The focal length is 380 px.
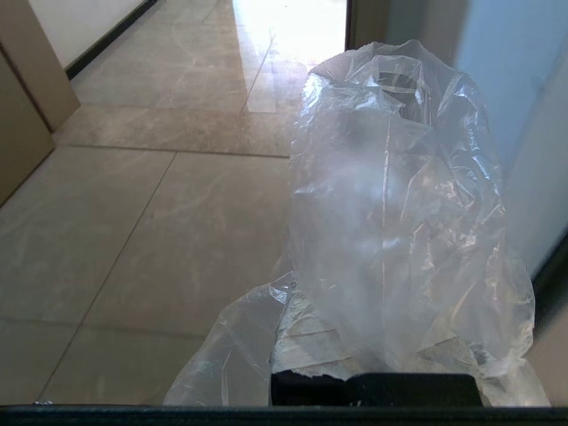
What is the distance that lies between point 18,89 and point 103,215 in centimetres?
45.7

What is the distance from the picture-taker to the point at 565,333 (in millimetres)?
463

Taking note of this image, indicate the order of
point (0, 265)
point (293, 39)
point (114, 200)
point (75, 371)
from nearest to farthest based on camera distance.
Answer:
point (75, 371), point (0, 265), point (114, 200), point (293, 39)

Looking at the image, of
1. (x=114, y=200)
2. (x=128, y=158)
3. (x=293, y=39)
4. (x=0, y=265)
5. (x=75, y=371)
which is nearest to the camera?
(x=75, y=371)

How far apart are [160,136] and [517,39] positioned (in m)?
1.178

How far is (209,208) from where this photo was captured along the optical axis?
3.533 ft

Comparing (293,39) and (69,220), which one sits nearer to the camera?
(69,220)

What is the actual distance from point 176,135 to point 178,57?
24.37 inches

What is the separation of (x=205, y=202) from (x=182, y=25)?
1352mm

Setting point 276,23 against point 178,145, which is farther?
point 276,23

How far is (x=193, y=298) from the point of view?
2.881 feet

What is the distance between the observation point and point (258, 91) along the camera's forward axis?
1.515m

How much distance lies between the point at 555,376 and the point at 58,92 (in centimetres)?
157.6

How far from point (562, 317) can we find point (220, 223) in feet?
2.594

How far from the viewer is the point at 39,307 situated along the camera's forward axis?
0.891 m

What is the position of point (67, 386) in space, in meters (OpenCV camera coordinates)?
(-0.410, 0.331, 0.763)

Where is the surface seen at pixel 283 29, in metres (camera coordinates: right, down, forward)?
(-0.001, -0.932, 1.942)

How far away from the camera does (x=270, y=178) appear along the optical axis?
1146mm

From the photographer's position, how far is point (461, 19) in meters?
0.502

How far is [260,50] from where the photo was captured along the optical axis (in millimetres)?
1780

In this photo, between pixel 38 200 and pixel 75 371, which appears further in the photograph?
pixel 38 200

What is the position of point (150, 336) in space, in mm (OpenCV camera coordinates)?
(-275, 258, 822)

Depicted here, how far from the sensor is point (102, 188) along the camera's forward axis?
1.158 m
